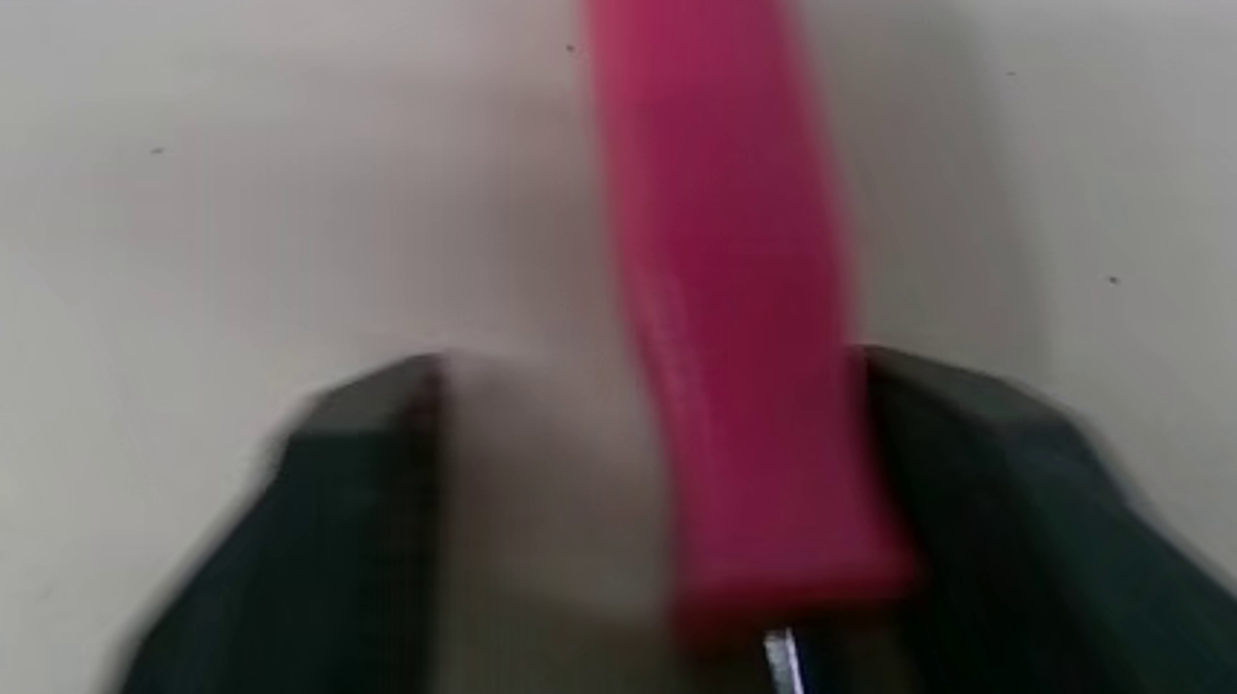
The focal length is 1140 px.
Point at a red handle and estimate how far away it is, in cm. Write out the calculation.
Location: (721, 200)
Opposite edges: (617, 235), (828, 189)
Apparent span = √((828 - 617)² + (235 - 189)²) = 216 px
Actual span ≈ 1.8 cm
Depth = focal length · actual span / apparent span = 1140 · 1.8 / 216 = 9.5 cm
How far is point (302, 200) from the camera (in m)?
0.108
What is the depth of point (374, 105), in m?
0.112
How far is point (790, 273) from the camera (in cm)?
9.4
